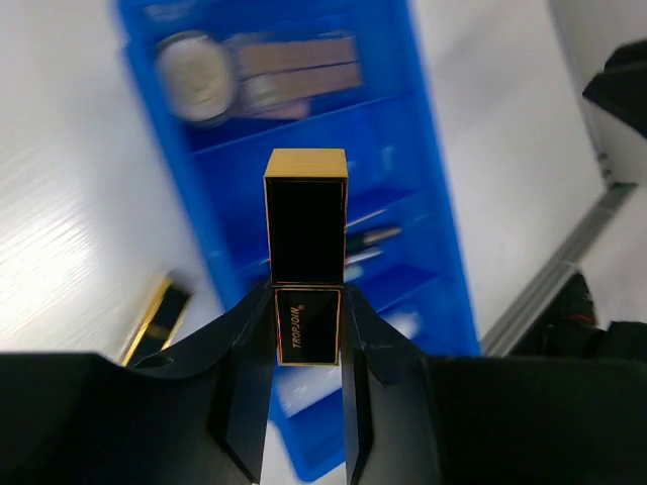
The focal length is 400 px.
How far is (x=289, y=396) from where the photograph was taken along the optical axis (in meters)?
0.367

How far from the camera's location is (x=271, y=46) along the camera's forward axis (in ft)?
0.904

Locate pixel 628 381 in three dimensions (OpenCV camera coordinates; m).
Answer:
(0.025, 0.011, 0.033)

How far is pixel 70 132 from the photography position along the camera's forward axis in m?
0.268

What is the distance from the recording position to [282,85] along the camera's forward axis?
0.925ft

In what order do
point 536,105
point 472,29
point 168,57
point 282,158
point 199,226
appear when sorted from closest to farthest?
point 282,158 < point 199,226 < point 168,57 < point 472,29 < point 536,105

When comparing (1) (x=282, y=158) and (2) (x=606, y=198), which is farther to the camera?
(2) (x=606, y=198)

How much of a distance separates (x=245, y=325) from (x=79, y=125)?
249 millimetres

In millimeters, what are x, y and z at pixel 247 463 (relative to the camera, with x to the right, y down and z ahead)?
(-18, 52, 94)

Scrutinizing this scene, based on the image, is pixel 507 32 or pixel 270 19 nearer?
pixel 270 19

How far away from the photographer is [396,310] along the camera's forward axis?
385mm

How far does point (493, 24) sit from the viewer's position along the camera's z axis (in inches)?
17.19

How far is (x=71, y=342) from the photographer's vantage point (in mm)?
285

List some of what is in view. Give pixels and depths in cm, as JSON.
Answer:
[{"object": "lipstick", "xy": [306, 243], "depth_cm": 12.3}]

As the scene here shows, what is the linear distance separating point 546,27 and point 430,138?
12.18 inches

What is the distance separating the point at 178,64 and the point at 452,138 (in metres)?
0.289

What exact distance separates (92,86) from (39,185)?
0.076m

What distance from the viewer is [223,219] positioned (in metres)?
0.320
